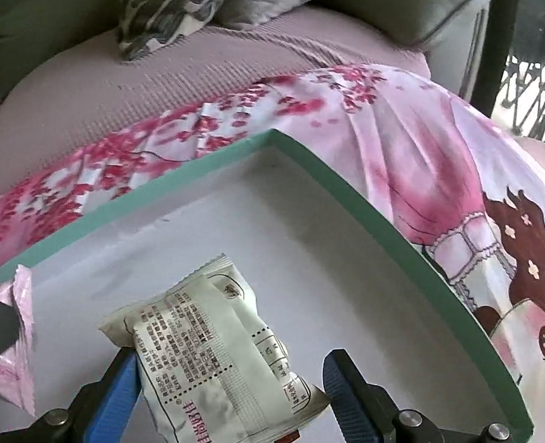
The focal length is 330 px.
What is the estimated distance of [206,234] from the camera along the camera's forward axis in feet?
0.656

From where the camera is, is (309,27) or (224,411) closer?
(224,411)

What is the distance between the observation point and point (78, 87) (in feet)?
1.227

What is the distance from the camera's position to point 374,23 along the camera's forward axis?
452mm

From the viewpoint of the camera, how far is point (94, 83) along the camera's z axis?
37.0 cm

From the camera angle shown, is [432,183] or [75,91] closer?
[432,183]

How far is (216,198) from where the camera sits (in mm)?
219

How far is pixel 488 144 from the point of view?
248 millimetres

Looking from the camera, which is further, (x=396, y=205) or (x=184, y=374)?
(x=396, y=205)

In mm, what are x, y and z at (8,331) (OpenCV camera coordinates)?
(-105, 41, 94)

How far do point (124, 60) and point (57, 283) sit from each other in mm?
350

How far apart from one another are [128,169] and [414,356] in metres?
0.245

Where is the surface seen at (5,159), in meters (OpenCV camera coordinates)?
(-0.336, -0.095, 0.311)

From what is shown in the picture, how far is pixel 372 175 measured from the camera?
0.740 feet

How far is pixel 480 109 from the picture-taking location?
922mm

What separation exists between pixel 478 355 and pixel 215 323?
4.74 inches

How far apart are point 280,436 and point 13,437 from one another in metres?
0.081
